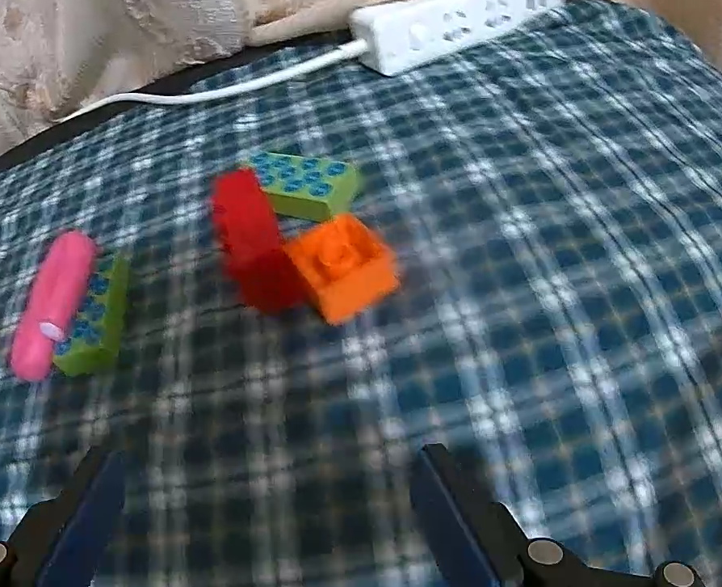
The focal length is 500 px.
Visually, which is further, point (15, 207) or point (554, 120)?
point (15, 207)

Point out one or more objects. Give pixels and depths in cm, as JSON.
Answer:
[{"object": "dotted green brick", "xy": [98, 318], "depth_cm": 19.9}, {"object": "white power strip", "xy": [462, 19], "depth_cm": 31.4}, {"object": "folded pink foam roller", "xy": [54, 302], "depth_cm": 19.5}, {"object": "orange brick", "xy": [345, 266], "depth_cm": 18.5}, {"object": "red brick", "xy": [252, 246], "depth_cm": 18.6}]

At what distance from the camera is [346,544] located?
13.9 centimetres

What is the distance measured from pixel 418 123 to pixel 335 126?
50 mm

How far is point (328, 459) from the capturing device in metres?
0.158

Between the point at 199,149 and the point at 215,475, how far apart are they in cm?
21.9

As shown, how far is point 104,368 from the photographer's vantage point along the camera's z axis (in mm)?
199

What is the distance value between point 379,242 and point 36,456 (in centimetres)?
17.0

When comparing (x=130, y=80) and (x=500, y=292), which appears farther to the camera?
(x=130, y=80)

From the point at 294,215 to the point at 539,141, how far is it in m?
0.136

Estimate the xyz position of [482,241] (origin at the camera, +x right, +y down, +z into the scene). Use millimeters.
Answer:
(52, -22, 207)

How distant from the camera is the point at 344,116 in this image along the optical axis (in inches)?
11.62

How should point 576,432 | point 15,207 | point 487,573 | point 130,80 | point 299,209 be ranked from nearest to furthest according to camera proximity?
point 487,573 → point 576,432 → point 299,209 → point 15,207 → point 130,80

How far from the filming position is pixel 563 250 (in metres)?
0.196

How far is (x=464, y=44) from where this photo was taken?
328 millimetres

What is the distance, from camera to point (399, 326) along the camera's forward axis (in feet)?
0.614

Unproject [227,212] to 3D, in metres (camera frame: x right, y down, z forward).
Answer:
(-0.055, -0.035, 0.203)

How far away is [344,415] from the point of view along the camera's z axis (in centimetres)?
16.7
